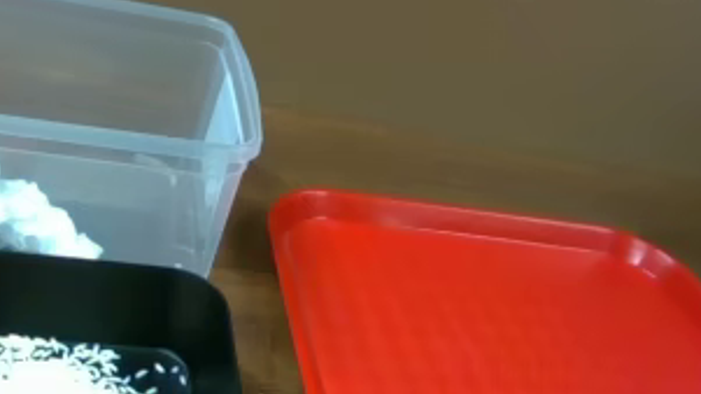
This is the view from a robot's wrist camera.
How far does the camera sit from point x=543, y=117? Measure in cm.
around 70 cm
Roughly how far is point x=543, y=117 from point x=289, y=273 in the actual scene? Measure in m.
around 0.36 m
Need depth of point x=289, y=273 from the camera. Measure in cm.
around 42 cm
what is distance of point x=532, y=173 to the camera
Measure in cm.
around 66 cm
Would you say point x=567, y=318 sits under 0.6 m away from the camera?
yes
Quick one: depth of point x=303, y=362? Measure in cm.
around 36 cm
